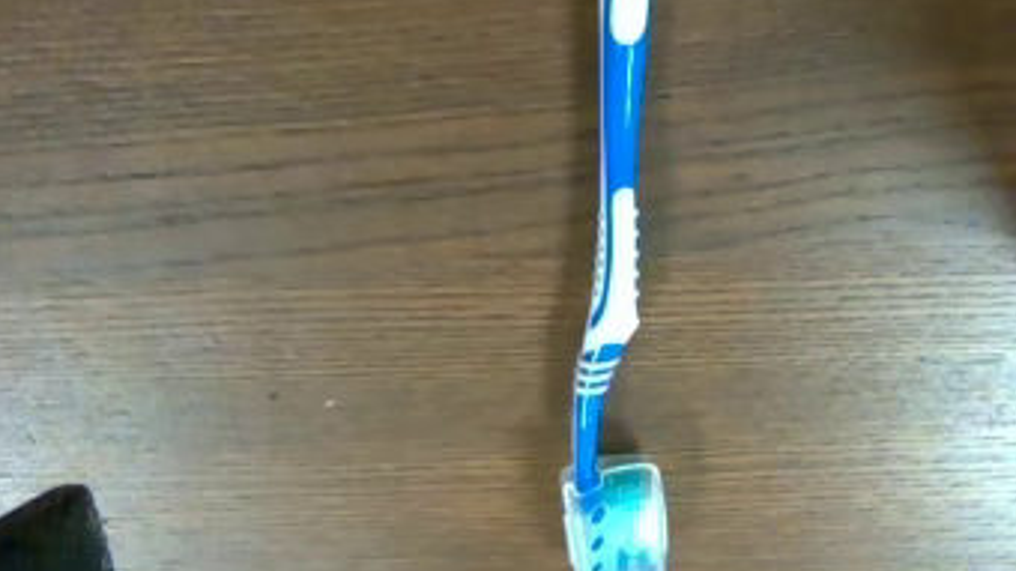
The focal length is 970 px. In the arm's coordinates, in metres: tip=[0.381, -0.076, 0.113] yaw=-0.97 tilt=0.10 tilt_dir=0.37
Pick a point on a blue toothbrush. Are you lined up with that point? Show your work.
Blue toothbrush: pixel (608, 488)
Going straight down, the gripper lands at: (572, 148)
Offset right in the picture ~ 0.009 m
Offset up in the picture ~ -0.084 m
Picture right, in the arm's axes = (cos(yaw), sin(yaw)) = (cos(-0.97), sin(-0.97)) = (0.565, -0.825)
Picture up, in the arm's axes = (-sin(yaw), cos(yaw)) = (0.825, 0.565)
Move = offset right * picture right + offset up * picture up = 0.009 * (0.565, -0.825) + (-0.084) * (0.825, 0.565) = (-0.064, -0.055) m
New position = tip + move = (0.381, -0.076) + (-0.064, -0.055) = (0.317, -0.131) m
Distance to move = sqrt((-0.064)**2 + (-0.055)**2) = 0.084 m
Lined up (within 0.02 m)? 0.084 >= 0.02, so no
